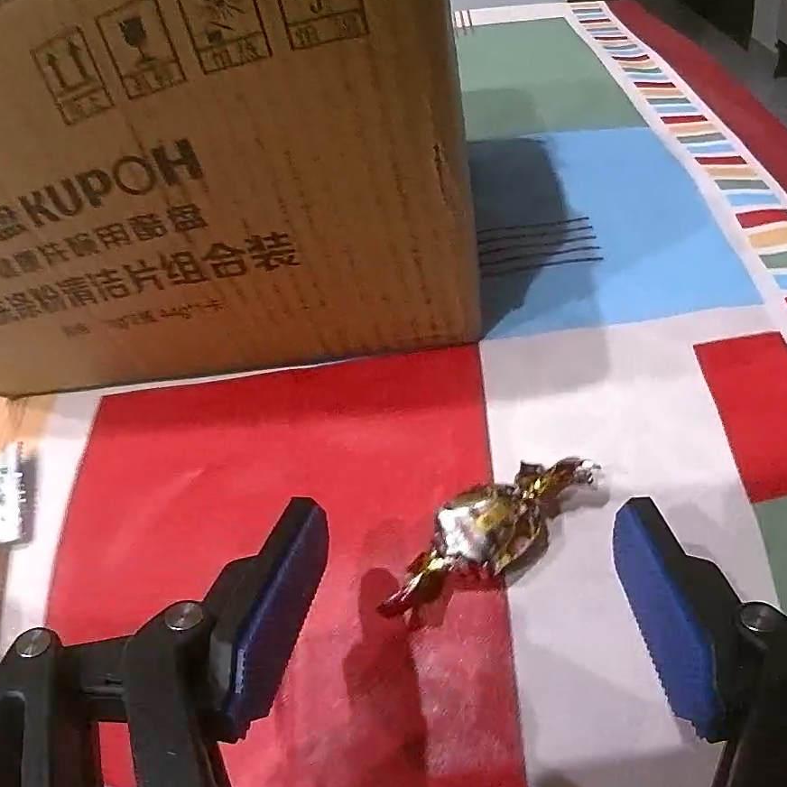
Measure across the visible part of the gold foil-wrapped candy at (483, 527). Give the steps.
Physical span ≈ 2.2 cm
Edges: (465, 491), (504, 569)
Span in the image = sqrt((504 - 465)^2 + (569 - 491)^2) = 87 px
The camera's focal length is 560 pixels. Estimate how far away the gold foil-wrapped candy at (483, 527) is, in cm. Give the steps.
Distance from the camera = focal length * physical span / span in the image = 560 * 2.2 / 87 = 14.2 cm
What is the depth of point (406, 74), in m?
0.110
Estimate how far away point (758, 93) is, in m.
1.797
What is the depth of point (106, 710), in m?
0.058
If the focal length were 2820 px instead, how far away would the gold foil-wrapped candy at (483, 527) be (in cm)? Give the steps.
Distance from the camera = focal length * physical span / span in the image = 2820 * 2.2 / 87 = 71.3 cm
